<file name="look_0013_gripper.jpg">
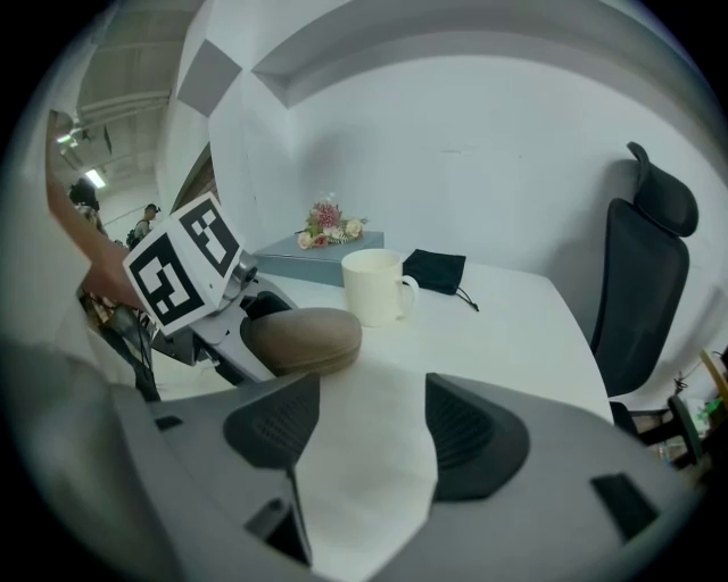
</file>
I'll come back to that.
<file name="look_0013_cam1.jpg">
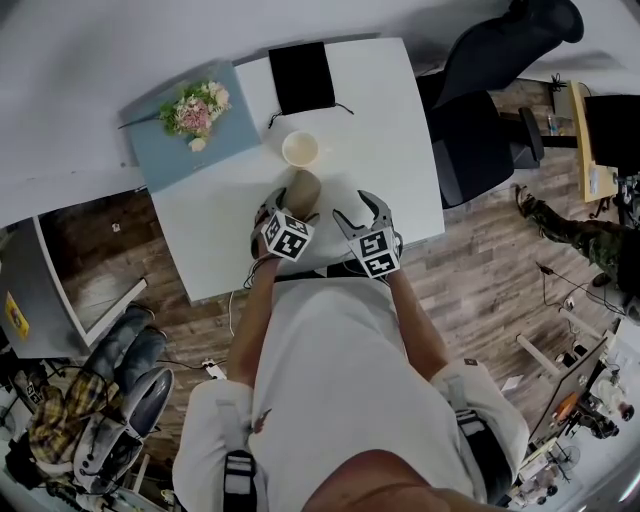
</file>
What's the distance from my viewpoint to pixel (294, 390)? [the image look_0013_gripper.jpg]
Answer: About 2.7 inches
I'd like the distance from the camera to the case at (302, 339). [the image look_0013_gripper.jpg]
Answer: About 6.1 inches
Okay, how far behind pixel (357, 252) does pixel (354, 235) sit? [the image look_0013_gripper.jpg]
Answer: About 6.4 inches
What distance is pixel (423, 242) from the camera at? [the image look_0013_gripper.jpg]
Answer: About 19.9 inches
